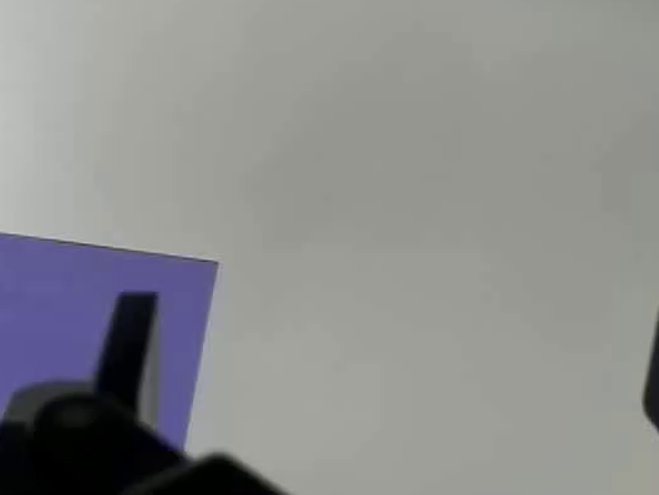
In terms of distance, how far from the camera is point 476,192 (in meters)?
0.56

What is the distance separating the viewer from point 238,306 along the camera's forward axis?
1.774 feet

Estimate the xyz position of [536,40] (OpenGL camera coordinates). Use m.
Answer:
(0.116, 0.118, -0.531)

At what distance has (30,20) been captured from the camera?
1.480 feet

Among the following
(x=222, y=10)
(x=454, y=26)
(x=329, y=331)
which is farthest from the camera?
(x=329, y=331)

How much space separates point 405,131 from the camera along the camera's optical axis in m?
0.53

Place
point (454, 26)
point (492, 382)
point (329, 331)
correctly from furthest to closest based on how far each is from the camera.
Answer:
point (492, 382), point (329, 331), point (454, 26)

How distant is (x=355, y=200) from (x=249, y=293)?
83 mm

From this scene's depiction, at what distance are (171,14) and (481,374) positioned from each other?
30.2 cm

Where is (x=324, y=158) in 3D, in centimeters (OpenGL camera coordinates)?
(-0.4, 5.1, -52.3)

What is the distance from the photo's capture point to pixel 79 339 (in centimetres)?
52.1

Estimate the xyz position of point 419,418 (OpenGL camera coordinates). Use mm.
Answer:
(57, -110, -603)

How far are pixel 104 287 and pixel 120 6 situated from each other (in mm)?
158

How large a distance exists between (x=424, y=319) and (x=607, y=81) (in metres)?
0.18

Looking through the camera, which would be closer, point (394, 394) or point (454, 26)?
point (454, 26)

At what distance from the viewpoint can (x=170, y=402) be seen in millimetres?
551

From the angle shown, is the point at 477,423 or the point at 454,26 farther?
the point at 477,423

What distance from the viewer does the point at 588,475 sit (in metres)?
0.66

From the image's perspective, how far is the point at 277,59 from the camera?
1.622 ft

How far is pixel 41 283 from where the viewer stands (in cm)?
50.3

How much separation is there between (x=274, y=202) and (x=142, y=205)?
76mm

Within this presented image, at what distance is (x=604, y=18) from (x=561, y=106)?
5.4cm

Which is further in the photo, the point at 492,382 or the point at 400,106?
the point at 492,382
